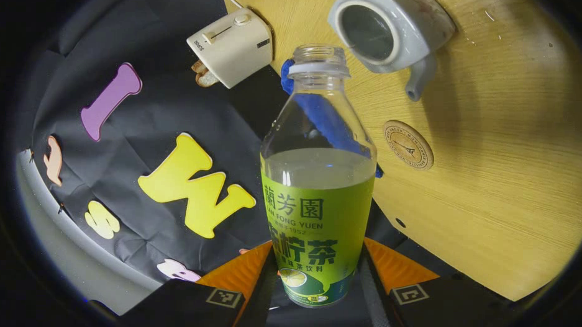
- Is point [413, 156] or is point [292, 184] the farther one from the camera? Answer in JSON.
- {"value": "point [413, 156]"}
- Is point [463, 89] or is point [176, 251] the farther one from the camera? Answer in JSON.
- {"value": "point [176, 251]"}
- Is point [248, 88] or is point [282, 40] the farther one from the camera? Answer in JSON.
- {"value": "point [248, 88]"}
